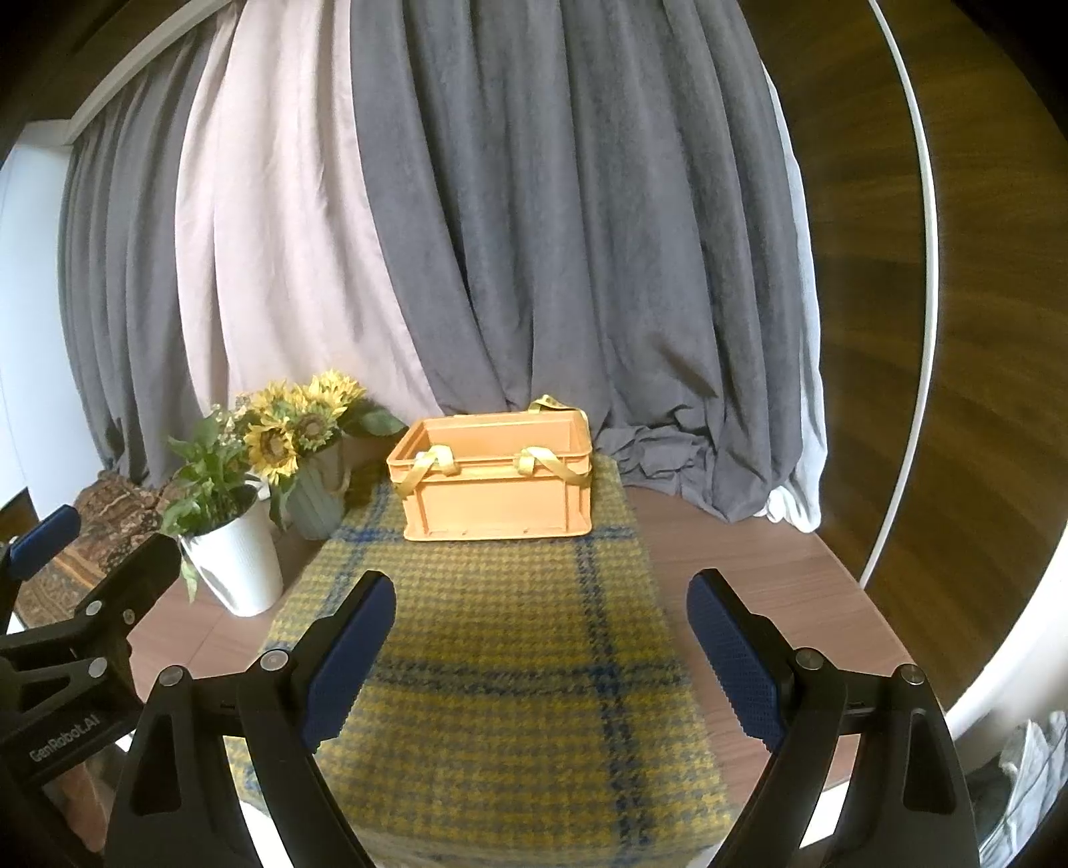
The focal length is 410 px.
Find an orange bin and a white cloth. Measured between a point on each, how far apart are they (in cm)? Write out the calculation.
Orange bin: at (491, 474), depth: about 57.5 cm
White cloth: at (284, 278), depth: about 59.3 cm
Difference across the image: about 53.2 cm
Depth difference = 59.3 - 57.5 = 1.8 cm
Straight-line distance = sqrt(difference across the image^2 + depth difference^2) = sqrt(53.2^2 + 1.8^2) = 53.2 cm
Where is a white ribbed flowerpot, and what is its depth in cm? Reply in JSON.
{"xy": [235, 559], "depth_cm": 42.0}
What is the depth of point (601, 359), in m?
0.698
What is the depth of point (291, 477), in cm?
50.0
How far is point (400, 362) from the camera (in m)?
0.738
